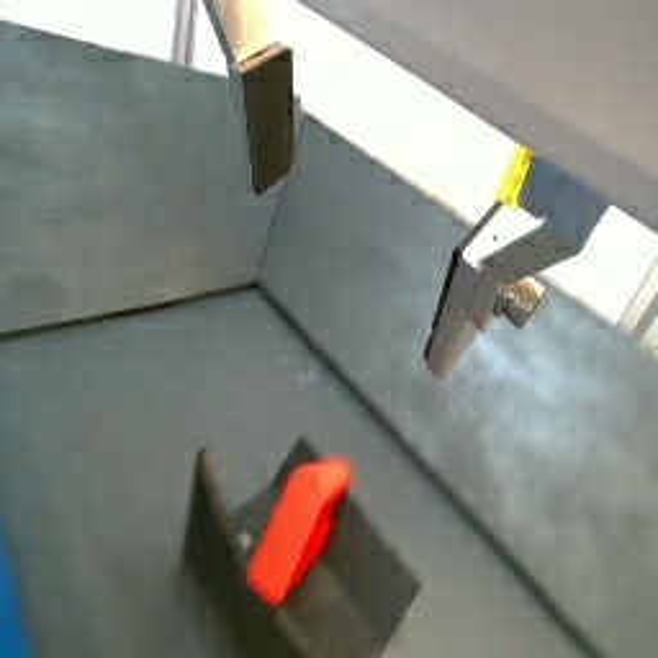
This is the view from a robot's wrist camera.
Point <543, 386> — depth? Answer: 0.389 m, roughly.
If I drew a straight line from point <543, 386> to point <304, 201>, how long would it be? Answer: About 0.333 m apart.
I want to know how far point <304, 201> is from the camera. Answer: Roughly 0.544 m from the viewpoint.
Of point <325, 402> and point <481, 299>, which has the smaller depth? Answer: Point <481, 299> is closer to the camera.
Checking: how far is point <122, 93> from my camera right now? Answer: It's about 0.416 m away.
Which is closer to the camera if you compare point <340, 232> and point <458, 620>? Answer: Point <458, 620> is nearer.
